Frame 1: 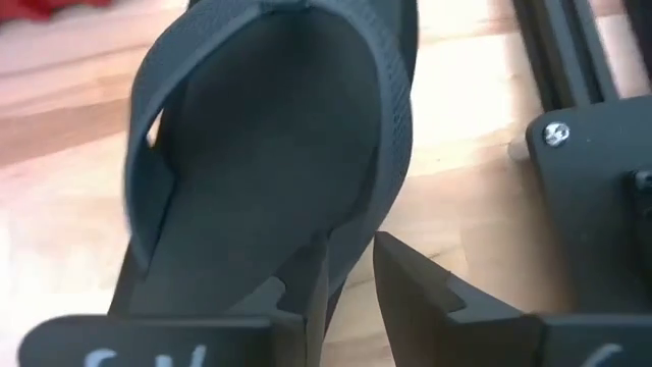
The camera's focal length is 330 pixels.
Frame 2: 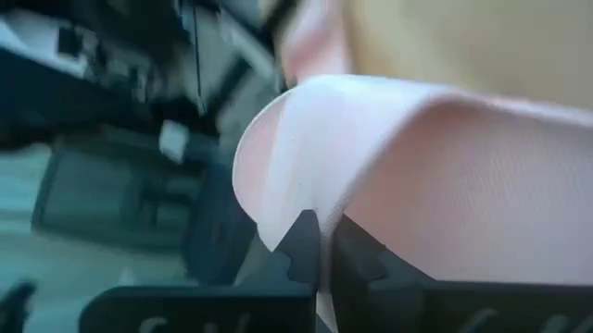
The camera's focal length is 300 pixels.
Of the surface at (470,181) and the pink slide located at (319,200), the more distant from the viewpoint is the surface at (470,181).
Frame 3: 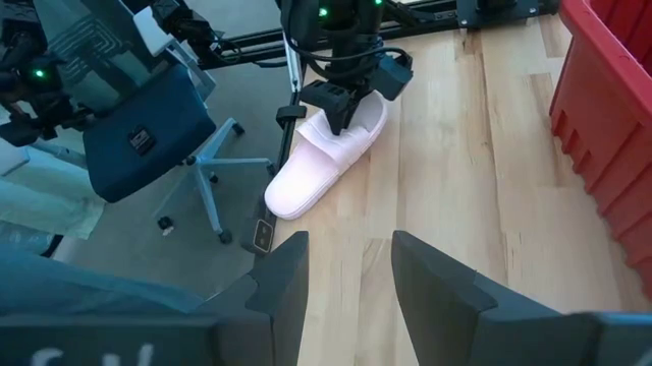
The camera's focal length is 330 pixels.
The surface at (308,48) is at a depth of 38.9 cm.
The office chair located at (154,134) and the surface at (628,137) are 125.2 cm apart.
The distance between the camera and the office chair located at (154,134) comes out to 117.2 cm.
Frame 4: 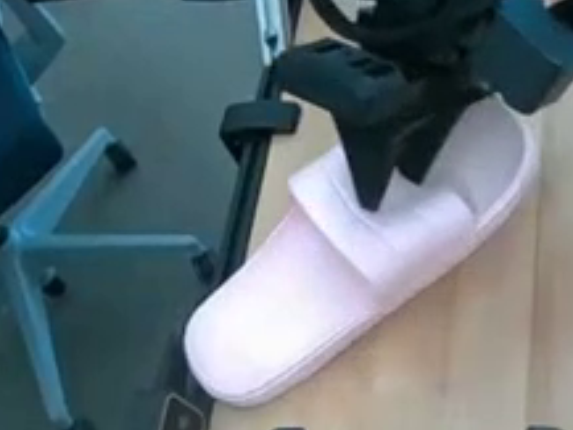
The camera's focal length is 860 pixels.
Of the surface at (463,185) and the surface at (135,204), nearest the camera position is the surface at (463,185).
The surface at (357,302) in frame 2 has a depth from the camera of 6.7 cm.
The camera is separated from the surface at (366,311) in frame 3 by 44.3 cm.
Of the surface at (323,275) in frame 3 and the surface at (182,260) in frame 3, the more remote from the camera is the surface at (182,260) in frame 3.
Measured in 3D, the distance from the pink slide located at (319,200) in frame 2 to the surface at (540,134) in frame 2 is 9.8 cm.
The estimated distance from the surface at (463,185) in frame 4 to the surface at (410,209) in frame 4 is 4.3 cm.
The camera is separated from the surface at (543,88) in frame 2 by 22.6 cm.
